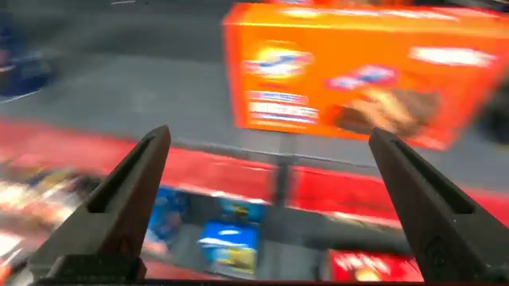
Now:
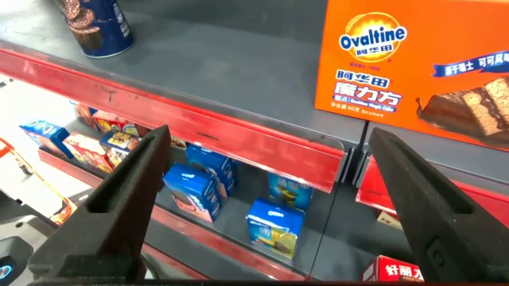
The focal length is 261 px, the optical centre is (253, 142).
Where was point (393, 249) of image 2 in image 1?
[343, 242]
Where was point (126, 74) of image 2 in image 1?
[42, 115]
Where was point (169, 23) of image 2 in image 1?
[89, 56]
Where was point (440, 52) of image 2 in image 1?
[334, 69]
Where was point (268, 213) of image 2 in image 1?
[223, 233]
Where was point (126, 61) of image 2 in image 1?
[44, 100]
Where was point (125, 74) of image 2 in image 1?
[42, 115]
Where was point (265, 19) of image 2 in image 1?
[189, 45]
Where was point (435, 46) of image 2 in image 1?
[330, 65]
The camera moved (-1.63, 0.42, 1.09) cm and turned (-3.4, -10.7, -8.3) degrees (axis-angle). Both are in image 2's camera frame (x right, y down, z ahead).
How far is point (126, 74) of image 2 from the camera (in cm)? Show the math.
Same point in image 1: (42, 115)
Lens distortion: small
Corrected for the turn = (42, 115) rotated by (3.4, 10.7, 8.3) degrees = (117, 80)
Shift in x = 117 - 126 = -9 px, too small to triangulate
Depth by eye ≈ 30.7 cm
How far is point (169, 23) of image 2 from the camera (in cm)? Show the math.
Same point in image 1: (89, 56)
Lens distortion: small
Corrected for the turn = (89, 56) rotated by (3.4, 10.7, 8.3) degrees = (161, 29)
Shift in x = 161 - 169 = -8 px, too small to triangulate
Depth by eye ≈ 38.3 cm
